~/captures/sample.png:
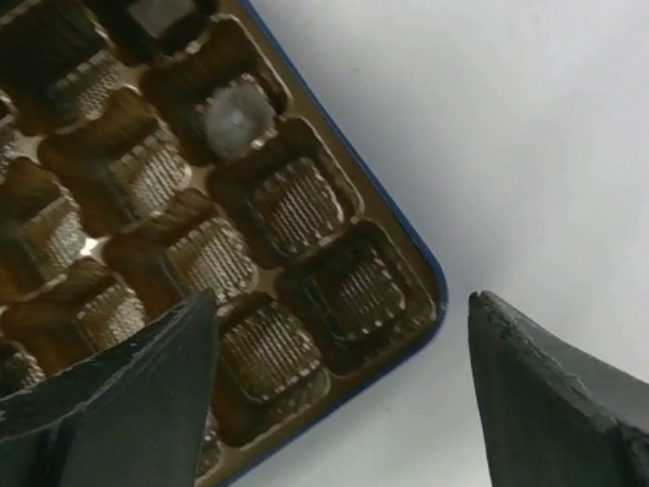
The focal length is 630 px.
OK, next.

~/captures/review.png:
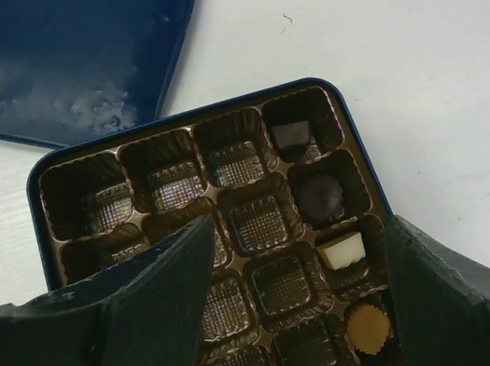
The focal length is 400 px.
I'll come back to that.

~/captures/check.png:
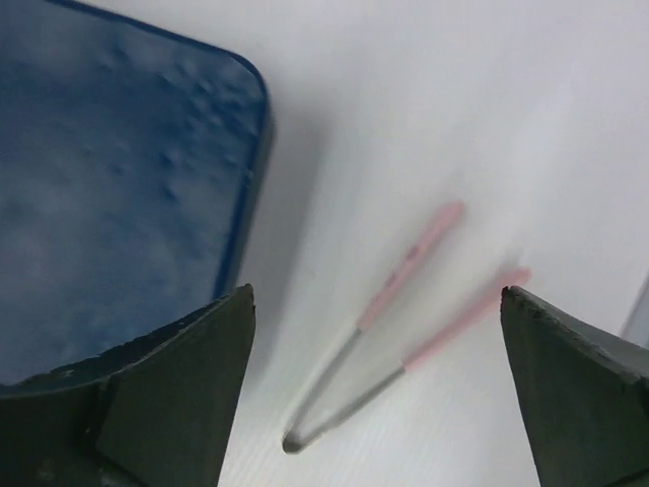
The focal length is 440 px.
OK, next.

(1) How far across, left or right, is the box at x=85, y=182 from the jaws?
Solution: 131 millimeters to the left
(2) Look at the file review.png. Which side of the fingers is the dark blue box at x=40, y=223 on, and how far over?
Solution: 134 millimeters to the left
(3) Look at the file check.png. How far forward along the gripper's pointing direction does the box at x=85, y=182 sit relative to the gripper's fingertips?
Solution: 63 millimeters
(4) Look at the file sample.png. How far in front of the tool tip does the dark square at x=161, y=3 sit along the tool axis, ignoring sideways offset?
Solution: 139 millimeters
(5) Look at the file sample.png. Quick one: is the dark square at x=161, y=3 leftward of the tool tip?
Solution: yes
